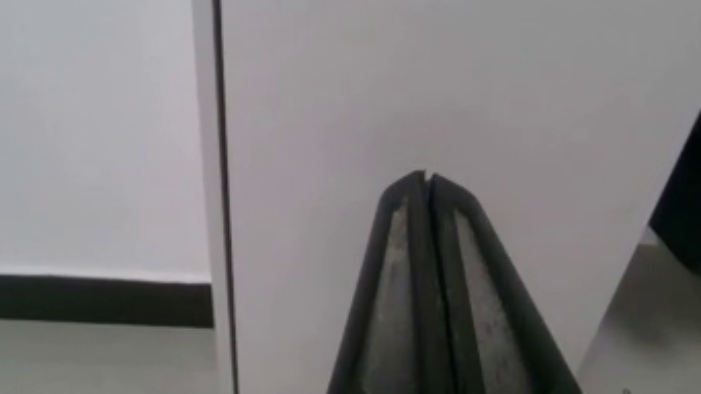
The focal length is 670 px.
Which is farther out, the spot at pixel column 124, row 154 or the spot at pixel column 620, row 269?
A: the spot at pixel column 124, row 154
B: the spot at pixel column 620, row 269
A
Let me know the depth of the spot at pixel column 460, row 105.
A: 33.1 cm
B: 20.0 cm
A
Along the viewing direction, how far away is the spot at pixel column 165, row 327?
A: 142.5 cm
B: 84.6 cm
B
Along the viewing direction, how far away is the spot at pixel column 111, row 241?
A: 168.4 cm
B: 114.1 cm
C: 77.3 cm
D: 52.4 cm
C
